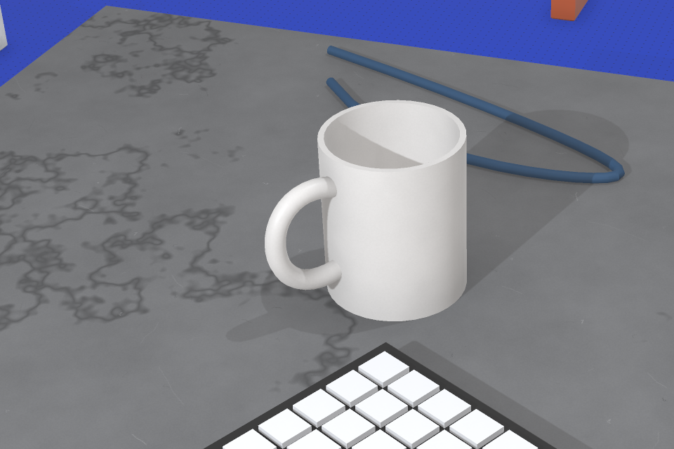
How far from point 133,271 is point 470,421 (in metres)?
0.22

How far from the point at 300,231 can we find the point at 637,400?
21.5 centimetres

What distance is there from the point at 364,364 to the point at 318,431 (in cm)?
4.9

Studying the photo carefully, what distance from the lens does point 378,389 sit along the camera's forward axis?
63.6cm

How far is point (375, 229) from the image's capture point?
674 mm

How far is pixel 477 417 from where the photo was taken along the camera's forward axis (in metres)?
0.61

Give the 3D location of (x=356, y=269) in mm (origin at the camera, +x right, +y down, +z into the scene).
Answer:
(9, 21, 692)

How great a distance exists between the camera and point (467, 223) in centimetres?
77.2

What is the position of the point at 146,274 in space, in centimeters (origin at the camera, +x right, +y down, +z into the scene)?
(-9.8, 2.6, 74.6)

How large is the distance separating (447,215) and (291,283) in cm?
8.0

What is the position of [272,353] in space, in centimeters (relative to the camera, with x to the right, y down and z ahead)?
(-3.0, 6.1, 68.5)

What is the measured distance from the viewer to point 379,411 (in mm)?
618

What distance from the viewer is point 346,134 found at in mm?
713

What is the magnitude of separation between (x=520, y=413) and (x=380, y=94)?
0.32m

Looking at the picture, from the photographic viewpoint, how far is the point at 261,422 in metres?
0.62

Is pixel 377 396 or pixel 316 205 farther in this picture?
pixel 316 205

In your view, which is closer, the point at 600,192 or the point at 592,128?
the point at 600,192

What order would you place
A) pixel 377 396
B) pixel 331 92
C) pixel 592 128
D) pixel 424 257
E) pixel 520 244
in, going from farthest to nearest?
1. pixel 331 92
2. pixel 592 128
3. pixel 520 244
4. pixel 424 257
5. pixel 377 396

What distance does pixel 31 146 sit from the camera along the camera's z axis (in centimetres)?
86.8

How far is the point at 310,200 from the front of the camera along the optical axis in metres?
0.67

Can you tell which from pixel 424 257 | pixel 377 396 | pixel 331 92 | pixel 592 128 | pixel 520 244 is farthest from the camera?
pixel 331 92

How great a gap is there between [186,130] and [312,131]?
76mm

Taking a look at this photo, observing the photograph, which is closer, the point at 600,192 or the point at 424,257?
the point at 424,257
